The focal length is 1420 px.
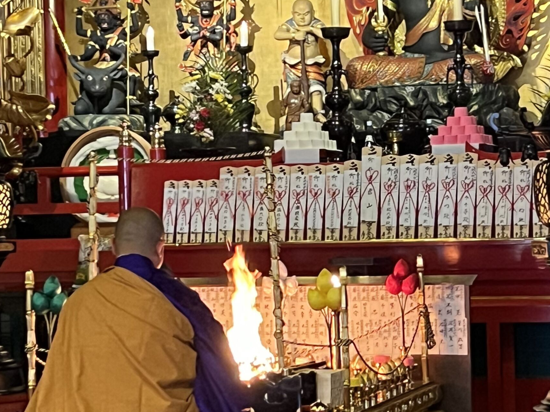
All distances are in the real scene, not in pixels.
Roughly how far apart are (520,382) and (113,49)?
187 inches

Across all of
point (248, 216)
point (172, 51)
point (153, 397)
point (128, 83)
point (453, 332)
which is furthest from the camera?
point (172, 51)

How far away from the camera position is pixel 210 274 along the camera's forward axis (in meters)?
6.97

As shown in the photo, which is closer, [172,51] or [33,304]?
[33,304]

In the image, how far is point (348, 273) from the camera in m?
6.42

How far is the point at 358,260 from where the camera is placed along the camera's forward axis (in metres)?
6.44

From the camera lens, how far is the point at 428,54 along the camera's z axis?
10.1 meters

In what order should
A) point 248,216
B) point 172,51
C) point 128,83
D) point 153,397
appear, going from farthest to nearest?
point 172,51 → point 128,83 → point 248,216 → point 153,397

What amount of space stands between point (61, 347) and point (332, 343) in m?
1.50

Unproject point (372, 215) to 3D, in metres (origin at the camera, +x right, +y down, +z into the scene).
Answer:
(0.45, 0.04, 6.57)

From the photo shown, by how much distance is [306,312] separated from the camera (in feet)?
20.4

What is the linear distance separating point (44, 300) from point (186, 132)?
123 inches

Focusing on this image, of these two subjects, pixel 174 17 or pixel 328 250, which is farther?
pixel 174 17

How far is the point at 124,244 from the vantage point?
453 centimetres

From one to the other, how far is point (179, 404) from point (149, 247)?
20.2 inches

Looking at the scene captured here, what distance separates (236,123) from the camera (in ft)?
30.9

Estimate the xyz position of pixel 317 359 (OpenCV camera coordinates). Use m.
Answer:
(0.18, 0.67, 6.22)

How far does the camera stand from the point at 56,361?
4432 millimetres

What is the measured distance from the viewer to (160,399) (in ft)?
14.2

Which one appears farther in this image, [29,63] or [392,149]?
[29,63]

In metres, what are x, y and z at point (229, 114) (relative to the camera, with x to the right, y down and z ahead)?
(-0.30, -0.60, 9.41)

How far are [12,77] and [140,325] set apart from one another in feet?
14.4

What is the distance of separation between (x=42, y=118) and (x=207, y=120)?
113 inches
